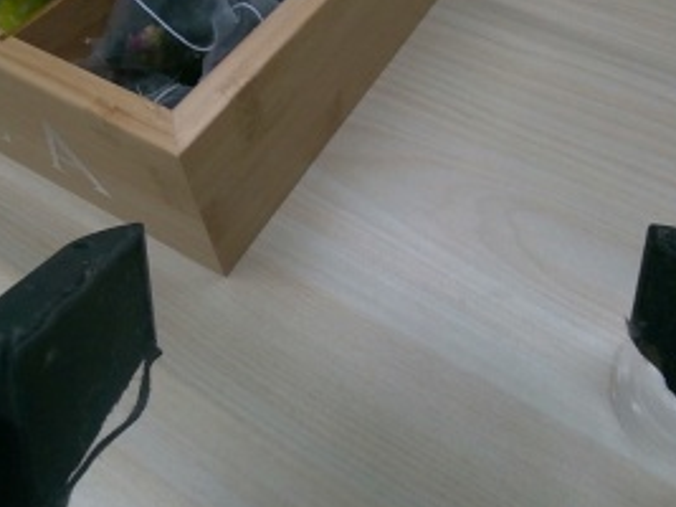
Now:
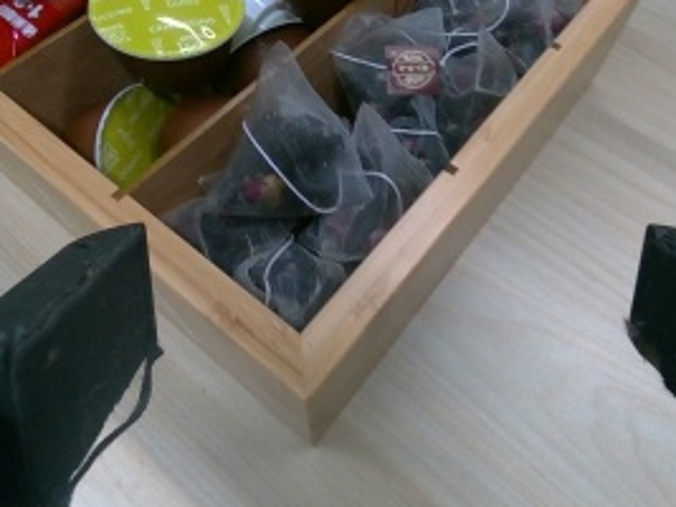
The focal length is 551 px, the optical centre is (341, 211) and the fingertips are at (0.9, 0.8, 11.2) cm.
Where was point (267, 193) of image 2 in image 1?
[147, 40]
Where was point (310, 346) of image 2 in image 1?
[180, 116]
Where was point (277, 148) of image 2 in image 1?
out of view
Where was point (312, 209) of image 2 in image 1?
[192, 48]
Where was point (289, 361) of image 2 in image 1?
[163, 129]
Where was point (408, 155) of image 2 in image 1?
out of view
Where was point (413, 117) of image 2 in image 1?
out of view
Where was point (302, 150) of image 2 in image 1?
out of view
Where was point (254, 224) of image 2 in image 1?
[142, 77]
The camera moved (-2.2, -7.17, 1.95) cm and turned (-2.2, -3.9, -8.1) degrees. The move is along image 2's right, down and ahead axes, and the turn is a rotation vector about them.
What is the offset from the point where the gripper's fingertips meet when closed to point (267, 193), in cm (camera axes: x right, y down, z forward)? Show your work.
In image 1: (147, 40)
Lens distortion: small
Without the rotation = (147, 40) rotated by (2.2, 3.9, 8.1) degrees = (213, -3)
Parallax in y = -3 - 193 = -196 px
Pixels from centre = -3 - 211 = -214 px
Depth = (focal length · move down - pixels from centre · move ahead) / parallax = (551 · (-7.17) - (-214) · 1.95) / (-196) = (-3950.67 - (-417.3)) / (-196) = -3533.37 / (-196) = 18.0 cm
Right of the camera = (x - centre x) · depth / focal length = (267 - 341) · 18.0 / 551 = -2.4 cm
Down from the camera = (y - centre y) · depth / focal length = (193 - 211) · 18.0 / 551 = -0.6 cm
From the fingertips = (right, down, depth) - fingertips = (-2.4, -0.6, 18.0) - (0.9, 0.8, 11.2) = (-3.3, -1.4, 6.8) cm
If I closed now, would that point be between the fingertips? no
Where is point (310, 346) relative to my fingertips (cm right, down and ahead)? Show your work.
In image 1: (180, 116)
Lens distortion: small
Without the rotation = (180, 116) rotated by (2.2, 3.9, 8.1) degrees = (235, 77)
Parallax in y = 77 - 346 = -269 px
Pixels from centre = 77 - 211 = -134 px
Depth = (focal length · move down - pixels from centre · move ahead) / parallax = (551 · (-7.17) - (-134) · 1.95) / (-269) = (-3950.67 - (-261.3)) / (-269) = -3689.37 / (-269) = 13.7 cm
Right of the camera = (x - centre x) · depth / focal length = (310 - 341) · 13.7 / 551 = -0.8 cm
Down from the camera = (y - centre y) · depth / focal length = (346 - 211) · 13.7 / 551 = 3.4 cm
From the fingertips = (right, down, depth) - fingertips = (-0.8, 3.4, 13.7) - (0.9, 0.8, 11.2) = (-1.7, 2.6, 2.5) cm
If I closed now, would that point be between the fingertips? no
